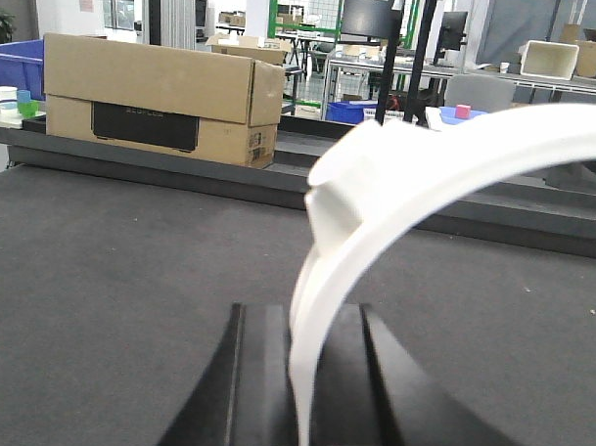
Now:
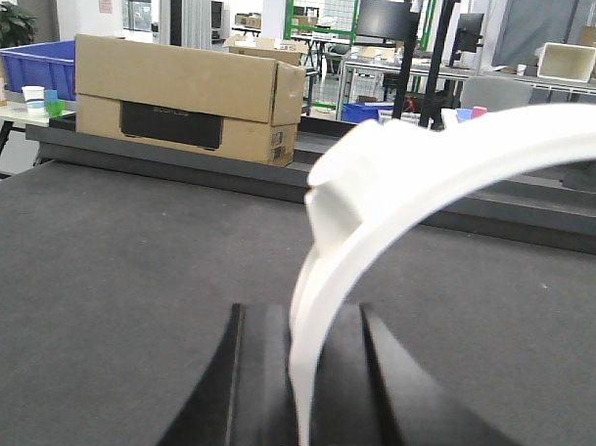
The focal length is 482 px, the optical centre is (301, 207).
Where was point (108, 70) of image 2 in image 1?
[77, 70]
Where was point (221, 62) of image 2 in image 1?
[196, 61]
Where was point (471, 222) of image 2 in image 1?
[453, 224]
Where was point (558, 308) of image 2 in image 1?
[542, 312]
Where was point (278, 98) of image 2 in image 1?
[255, 97]
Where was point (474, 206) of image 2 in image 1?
[457, 208]
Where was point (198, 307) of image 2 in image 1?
[167, 319]
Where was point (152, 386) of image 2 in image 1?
[114, 408]
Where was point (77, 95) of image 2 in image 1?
[47, 95]
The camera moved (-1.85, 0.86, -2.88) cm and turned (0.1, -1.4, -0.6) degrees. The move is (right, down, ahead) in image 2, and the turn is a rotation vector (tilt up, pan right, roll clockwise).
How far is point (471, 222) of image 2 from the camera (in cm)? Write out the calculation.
Match in image 1: (453, 224)
Lens distortion: small
Without the rotation = (453, 224) rotated by (-0.1, 1.4, 0.6) degrees = (466, 227)
Disparity in x = 466 - 471 = -5 px, too small to triangulate
Depth by eye ~ 96.9 cm
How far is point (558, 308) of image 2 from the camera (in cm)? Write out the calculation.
Match in image 1: (542, 312)
Lens distortion: small
Without the rotation = (542, 312) rotated by (-0.1, 1.4, 0.6) degrees = (556, 317)
Disparity in y = 317 - 308 = 9 px, too small to triangulate
Depth by eye ~ 75.2 cm
